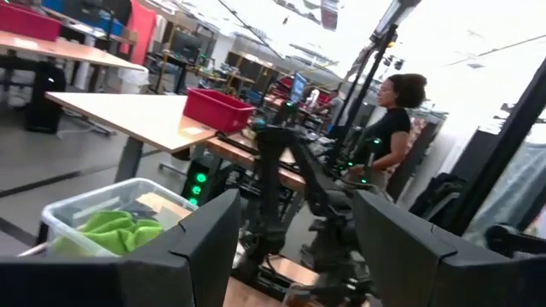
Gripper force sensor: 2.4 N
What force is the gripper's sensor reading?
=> The gripper's force sensor reads 2.4 N.
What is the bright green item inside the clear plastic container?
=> It is a crumpled green cloth.
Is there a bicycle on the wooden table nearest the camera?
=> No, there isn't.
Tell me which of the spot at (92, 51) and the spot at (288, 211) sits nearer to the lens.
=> Between the spot at (92, 51) and the spot at (288, 211), the lens is nearest to the spot at (288, 211).
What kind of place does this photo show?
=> It shows a large indoor workshop or lab with worktables and robot equipment.
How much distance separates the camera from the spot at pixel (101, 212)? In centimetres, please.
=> Looking through the camera, the spot at pixel (101, 212) is about 56 cm away.
